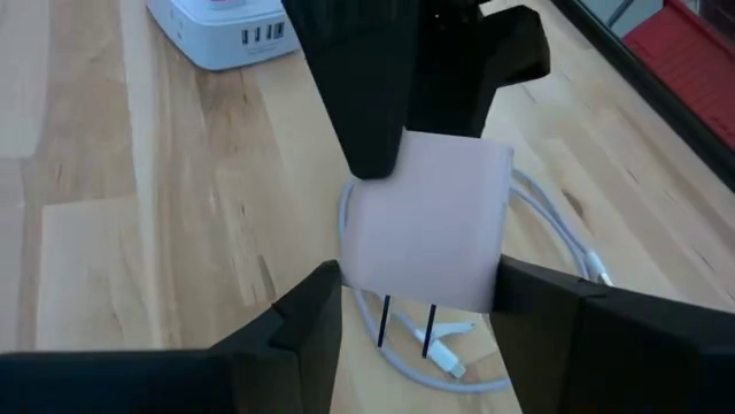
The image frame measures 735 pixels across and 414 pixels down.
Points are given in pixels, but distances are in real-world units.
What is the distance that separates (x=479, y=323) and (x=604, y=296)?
0.183 metres

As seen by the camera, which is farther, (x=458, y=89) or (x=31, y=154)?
(x=31, y=154)

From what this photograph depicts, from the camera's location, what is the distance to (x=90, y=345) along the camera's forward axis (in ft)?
0.572

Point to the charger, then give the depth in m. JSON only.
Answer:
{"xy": [427, 219], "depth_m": 0.098}

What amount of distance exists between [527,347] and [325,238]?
6.90 inches

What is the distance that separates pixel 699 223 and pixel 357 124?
1.356ft

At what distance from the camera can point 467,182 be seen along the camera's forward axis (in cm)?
9.7

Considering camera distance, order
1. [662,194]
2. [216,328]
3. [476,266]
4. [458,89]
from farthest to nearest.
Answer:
1. [662,194]
2. [216,328]
3. [458,89]
4. [476,266]

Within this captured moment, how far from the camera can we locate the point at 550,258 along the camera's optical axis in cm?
28.4

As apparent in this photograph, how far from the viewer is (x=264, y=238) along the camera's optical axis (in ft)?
0.766

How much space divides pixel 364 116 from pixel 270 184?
0.169 m

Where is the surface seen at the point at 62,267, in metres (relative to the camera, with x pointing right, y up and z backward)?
(-0.159, -0.031, -0.193)

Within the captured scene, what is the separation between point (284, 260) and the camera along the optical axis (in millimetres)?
228

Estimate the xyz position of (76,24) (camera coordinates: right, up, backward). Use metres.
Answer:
(-0.236, 0.150, -0.300)

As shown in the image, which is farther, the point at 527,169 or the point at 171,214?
the point at 527,169

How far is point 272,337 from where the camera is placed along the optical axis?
0.061 metres

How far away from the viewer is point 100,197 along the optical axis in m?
0.221

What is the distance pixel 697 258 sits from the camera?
324mm
